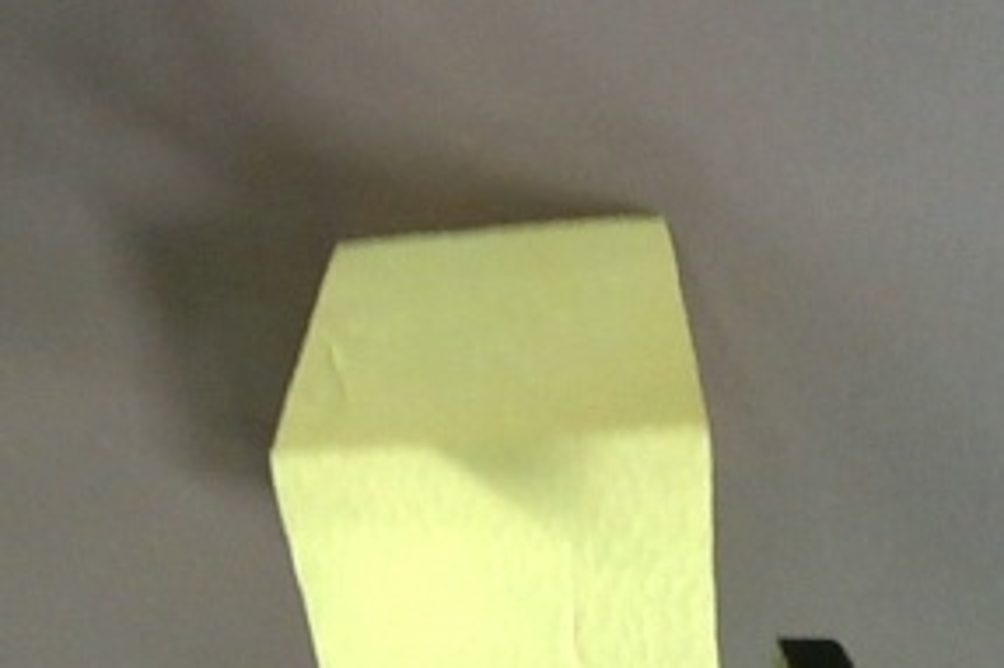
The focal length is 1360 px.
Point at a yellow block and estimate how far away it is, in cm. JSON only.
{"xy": [491, 459], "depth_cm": 17.1}
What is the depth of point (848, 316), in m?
0.235
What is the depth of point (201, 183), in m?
0.230
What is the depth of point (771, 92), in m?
0.219
